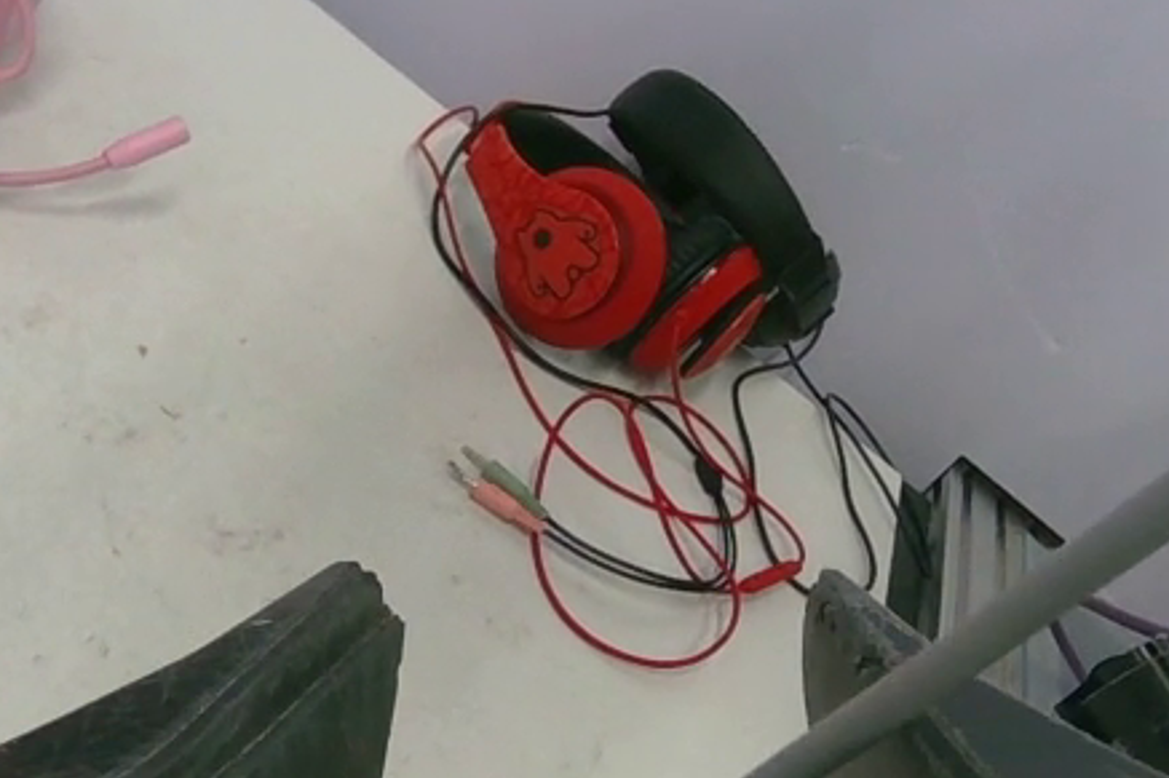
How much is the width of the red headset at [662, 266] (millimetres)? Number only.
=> 150
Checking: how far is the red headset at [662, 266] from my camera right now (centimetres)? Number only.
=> 54.2
